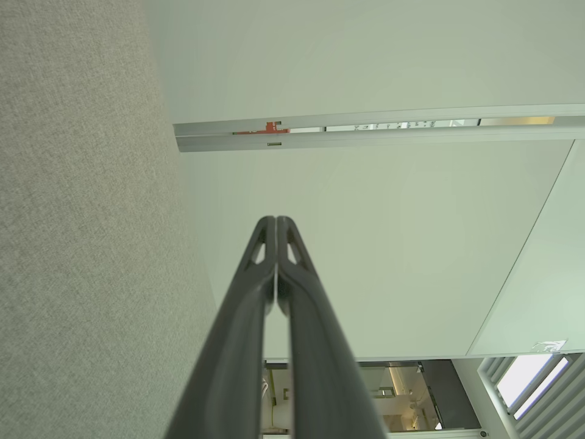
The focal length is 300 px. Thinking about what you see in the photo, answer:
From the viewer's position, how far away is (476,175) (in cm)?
76.7

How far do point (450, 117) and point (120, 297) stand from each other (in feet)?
2.394

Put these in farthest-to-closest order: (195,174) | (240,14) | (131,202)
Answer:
1. (195,174)
2. (240,14)
3. (131,202)

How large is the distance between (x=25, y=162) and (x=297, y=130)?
0.596 m

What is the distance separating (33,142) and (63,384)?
15.4 cm

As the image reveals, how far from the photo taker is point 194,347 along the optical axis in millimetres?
405

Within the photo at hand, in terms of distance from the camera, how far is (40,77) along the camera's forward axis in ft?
0.522

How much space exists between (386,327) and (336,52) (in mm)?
904

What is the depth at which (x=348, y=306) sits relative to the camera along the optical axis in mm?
1025

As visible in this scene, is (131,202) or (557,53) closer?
(131,202)

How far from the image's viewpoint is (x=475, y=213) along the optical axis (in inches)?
32.48

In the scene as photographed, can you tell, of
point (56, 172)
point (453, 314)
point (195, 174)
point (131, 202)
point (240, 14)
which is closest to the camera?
point (56, 172)

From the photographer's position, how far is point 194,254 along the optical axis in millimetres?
433

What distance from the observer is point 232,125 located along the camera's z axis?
0.683 metres

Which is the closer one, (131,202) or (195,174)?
(131,202)

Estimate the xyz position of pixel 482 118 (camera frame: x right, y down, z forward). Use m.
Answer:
(0.435, -0.232, 0.688)

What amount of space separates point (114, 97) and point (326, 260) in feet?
2.531

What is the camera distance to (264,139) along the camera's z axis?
700 mm

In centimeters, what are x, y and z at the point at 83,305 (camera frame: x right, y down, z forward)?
(-14.7, 6.1, 19.6)

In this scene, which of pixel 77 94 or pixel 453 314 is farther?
pixel 453 314

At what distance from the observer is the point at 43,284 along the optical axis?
16.3 cm

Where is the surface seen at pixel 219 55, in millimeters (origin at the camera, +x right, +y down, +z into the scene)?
(-154, -351, 597)

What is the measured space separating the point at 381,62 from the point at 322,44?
0.428 ft
